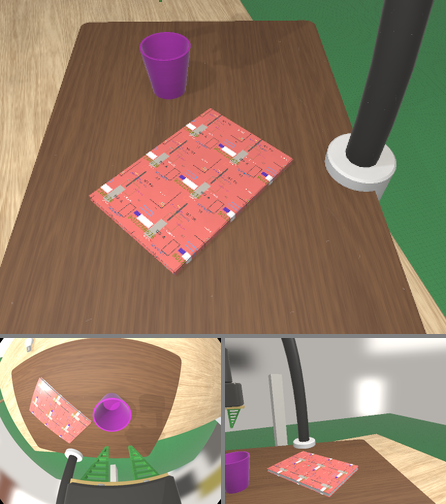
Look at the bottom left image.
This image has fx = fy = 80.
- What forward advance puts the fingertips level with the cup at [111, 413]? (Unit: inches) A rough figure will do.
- About 5 in.
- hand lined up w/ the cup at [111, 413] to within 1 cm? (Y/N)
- N.
